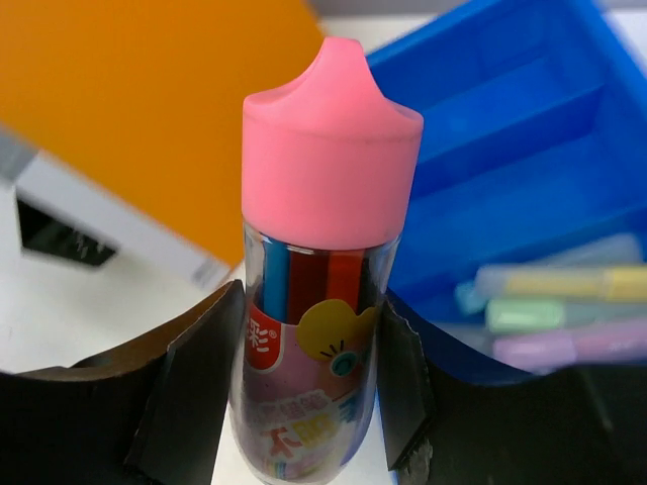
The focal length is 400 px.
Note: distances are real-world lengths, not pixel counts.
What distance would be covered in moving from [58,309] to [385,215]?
54.9 cm

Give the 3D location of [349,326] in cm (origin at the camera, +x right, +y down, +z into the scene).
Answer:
(0.7, 2.1, 10.5)

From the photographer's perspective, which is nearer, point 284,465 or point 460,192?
point 284,465

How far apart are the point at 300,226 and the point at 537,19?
30.0cm

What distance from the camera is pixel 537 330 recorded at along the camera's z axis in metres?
0.247

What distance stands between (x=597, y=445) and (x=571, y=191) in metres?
0.301

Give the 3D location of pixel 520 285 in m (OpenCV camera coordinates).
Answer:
(0.127, 0.024, 0.255)

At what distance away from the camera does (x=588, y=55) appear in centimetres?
24.8

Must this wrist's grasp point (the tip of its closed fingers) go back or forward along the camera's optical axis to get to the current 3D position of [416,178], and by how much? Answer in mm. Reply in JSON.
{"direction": "forward", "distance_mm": 158}

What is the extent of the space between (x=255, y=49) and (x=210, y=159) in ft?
0.309

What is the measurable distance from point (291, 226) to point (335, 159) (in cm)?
1.8

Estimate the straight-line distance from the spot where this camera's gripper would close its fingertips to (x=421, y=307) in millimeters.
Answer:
182

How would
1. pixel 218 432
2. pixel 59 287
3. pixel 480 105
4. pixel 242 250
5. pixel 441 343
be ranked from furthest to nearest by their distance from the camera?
pixel 59 287
pixel 242 250
pixel 480 105
pixel 218 432
pixel 441 343

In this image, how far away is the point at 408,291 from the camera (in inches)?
11.16

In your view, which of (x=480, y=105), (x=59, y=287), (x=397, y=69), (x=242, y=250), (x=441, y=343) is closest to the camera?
(x=441, y=343)

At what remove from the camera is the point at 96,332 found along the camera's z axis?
462mm

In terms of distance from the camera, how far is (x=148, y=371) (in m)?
0.071

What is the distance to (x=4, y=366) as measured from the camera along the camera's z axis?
51.6 centimetres

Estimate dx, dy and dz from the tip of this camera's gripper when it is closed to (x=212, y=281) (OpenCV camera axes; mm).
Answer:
(-105, 16, 248)

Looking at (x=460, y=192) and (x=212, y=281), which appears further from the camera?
(x=212, y=281)

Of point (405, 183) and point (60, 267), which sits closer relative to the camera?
point (405, 183)

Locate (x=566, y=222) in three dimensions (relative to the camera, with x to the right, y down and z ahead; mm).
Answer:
(172, -18, 278)

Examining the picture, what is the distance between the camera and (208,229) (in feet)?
1.204

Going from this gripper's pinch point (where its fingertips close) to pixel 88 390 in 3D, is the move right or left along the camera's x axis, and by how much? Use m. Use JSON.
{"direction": "left", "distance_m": 0.026}

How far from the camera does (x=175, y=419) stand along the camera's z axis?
0.084 m

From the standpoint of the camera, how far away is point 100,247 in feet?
1.541

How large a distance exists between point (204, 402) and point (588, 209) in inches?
11.16
